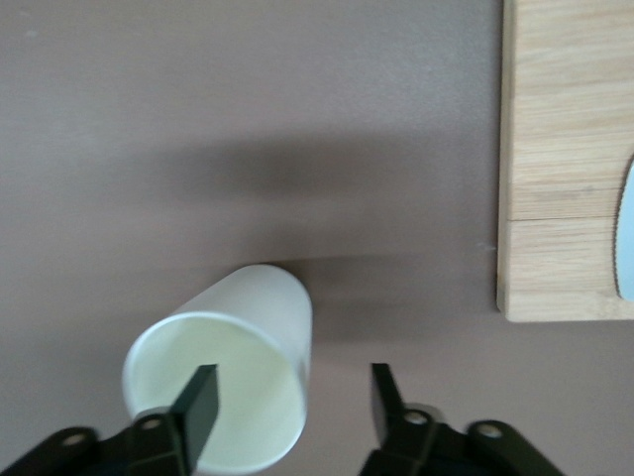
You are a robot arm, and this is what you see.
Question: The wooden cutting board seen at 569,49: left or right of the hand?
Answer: right

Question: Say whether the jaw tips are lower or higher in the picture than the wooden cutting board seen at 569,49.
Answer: lower

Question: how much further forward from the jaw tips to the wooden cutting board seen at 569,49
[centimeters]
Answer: 1.7 centimetres

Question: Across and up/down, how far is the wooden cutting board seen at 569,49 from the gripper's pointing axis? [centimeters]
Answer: right 12.0 centimetres and up 14.1 centimetres

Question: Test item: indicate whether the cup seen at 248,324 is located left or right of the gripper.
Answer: left

